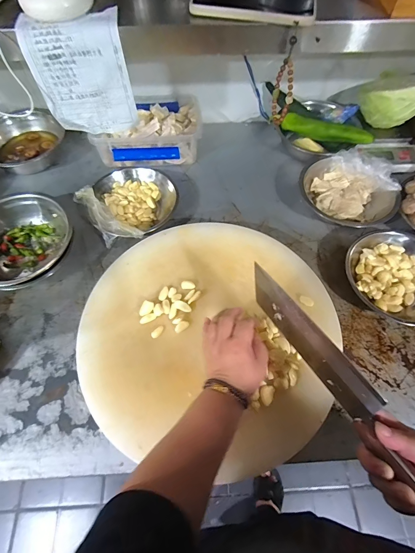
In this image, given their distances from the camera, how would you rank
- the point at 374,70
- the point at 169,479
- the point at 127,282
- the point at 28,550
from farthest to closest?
1. the point at 28,550
2. the point at 374,70
3. the point at 127,282
4. the point at 169,479

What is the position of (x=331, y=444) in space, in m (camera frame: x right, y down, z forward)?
(0.185, 0.252, 0.441)

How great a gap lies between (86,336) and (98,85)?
379 mm

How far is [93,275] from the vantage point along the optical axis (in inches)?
23.02

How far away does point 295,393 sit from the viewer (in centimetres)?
42.9

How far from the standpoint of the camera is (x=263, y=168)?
72.2cm

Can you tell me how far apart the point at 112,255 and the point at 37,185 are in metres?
0.300

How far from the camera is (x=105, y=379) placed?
442 mm

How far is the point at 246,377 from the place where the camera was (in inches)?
14.67

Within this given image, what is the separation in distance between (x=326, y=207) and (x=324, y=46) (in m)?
0.368

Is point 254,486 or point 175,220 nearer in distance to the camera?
point 175,220

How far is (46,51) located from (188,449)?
519mm

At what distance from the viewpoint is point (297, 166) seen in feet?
2.365

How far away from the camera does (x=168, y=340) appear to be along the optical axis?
1.545 ft

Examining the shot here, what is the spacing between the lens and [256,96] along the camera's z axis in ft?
2.445

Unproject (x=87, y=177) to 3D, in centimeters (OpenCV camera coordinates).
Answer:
(-29.4, -24.2, 71.8)

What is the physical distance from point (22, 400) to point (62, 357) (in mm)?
84

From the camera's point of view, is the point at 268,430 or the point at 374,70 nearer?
the point at 268,430

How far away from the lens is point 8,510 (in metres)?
1.028

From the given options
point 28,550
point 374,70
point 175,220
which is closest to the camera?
point 175,220

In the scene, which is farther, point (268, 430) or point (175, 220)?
point (175, 220)

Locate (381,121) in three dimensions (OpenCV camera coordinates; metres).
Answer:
(0.408, -0.363, 0.688)

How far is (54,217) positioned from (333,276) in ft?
1.909
